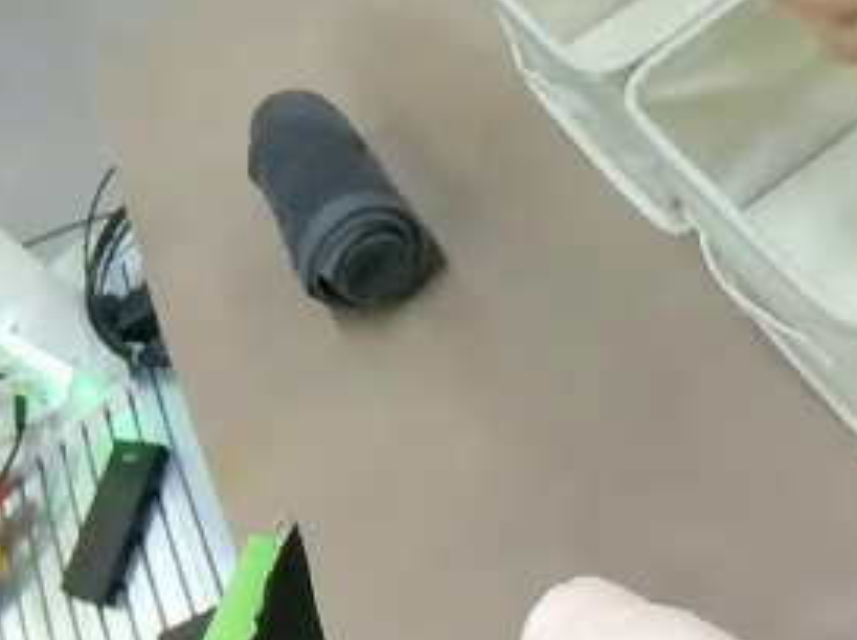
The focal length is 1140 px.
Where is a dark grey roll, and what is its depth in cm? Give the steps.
Position in the image: (359, 249)
Edges: (283, 236), (381, 168)
Span in pixels = √((381 − 283)² + (236 − 168)²) = 119 px
Physical span ≈ 7.7 cm
Distance = focal length × physical span ÷ span in pixels = 1140 × 7.7 ÷ 119 = 73.8 cm
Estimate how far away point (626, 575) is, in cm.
57.3
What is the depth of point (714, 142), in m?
0.633
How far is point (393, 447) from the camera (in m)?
0.674
